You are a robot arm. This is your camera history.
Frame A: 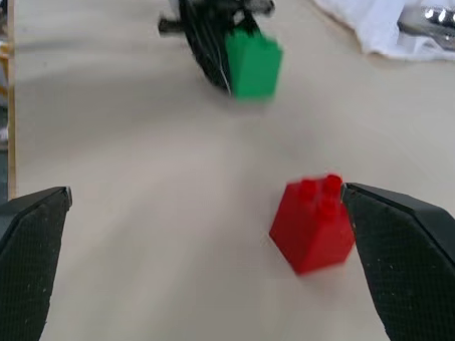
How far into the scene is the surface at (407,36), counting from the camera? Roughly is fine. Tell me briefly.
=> Approximately 53 centimetres.
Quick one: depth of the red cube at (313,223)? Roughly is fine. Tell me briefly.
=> The red cube at (313,223) sits about 19 centimetres away.
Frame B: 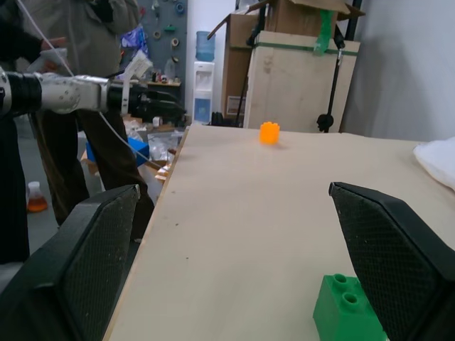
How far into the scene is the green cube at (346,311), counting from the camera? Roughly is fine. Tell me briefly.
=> The depth is 16 centimetres.
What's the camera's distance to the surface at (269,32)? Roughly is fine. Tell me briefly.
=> The camera is 116 centimetres from the surface at (269,32).
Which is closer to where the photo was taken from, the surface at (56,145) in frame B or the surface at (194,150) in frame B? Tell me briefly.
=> The surface at (194,150) in frame B, it seems.
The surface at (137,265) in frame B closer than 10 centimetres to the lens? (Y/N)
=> N
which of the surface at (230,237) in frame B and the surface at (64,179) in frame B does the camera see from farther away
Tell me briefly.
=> Farther: the surface at (64,179) in frame B
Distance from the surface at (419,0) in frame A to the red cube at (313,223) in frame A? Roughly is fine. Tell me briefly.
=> 63 centimetres or so.
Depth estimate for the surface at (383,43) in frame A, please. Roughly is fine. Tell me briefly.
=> That's 49 centimetres.
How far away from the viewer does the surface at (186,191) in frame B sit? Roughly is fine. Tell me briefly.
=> Close to 37 centimetres.
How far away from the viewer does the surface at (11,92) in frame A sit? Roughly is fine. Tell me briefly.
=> It's about 29 centimetres away.
